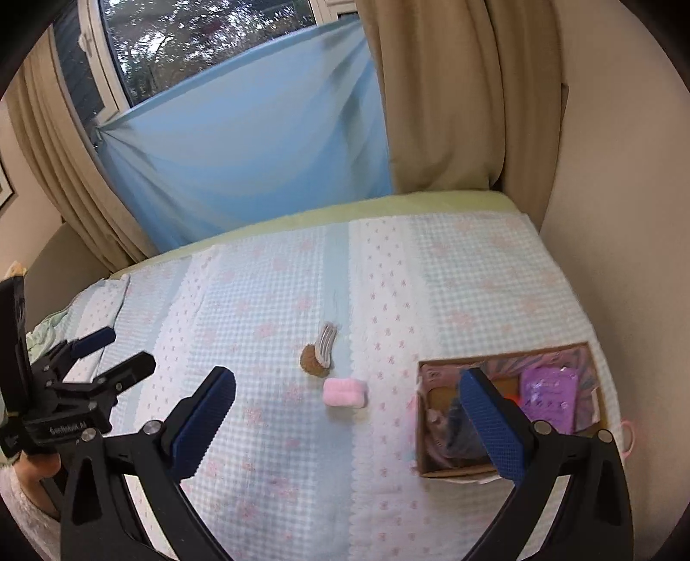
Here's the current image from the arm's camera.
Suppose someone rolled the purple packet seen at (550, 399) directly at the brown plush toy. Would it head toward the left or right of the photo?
left
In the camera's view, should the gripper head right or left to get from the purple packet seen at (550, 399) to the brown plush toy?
left
